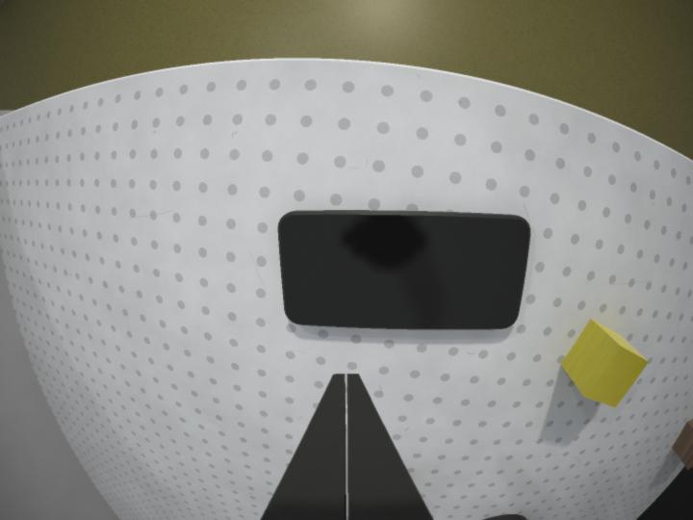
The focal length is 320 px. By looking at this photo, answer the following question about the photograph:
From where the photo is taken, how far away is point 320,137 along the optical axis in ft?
0.553

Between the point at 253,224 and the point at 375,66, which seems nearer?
the point at 375,66

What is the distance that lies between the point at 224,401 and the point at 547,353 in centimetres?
24.8

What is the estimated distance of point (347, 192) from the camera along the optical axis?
17.6 cm

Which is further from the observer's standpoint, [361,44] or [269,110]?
[361,44]

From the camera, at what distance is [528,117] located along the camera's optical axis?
0.150 metres

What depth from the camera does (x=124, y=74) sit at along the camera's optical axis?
0.895 meters

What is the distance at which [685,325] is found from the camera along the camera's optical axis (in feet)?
0.541

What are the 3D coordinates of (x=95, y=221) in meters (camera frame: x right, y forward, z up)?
(-0.202, 0.204, 0.031)

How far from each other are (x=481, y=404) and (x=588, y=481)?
21.7cm

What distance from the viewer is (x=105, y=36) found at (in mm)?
849

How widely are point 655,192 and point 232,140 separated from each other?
0.283 m

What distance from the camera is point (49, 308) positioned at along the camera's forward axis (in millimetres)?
245

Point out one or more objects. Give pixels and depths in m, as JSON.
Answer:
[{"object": "phone", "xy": [402, 269], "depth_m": 0.176}, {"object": "block", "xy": [603, 364], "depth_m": 0.148}]

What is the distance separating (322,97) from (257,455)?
289 millimetres

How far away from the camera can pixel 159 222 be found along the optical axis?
196 millimetres

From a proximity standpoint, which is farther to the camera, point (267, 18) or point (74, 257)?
point (267, 18)

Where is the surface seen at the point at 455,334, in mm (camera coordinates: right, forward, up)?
(69, 192, -47)
